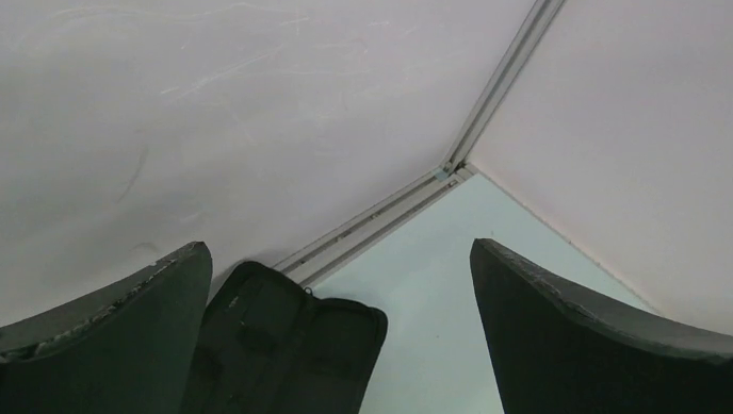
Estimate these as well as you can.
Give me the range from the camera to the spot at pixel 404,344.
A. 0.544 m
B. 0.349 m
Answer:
A
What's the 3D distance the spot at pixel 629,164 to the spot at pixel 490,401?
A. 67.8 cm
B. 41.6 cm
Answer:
B
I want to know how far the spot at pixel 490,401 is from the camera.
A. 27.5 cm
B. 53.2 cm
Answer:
B
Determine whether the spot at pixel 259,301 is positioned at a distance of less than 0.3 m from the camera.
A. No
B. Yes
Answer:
A
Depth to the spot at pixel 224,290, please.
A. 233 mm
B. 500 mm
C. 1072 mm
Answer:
B
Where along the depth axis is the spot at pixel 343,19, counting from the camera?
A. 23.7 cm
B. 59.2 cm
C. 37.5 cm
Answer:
C
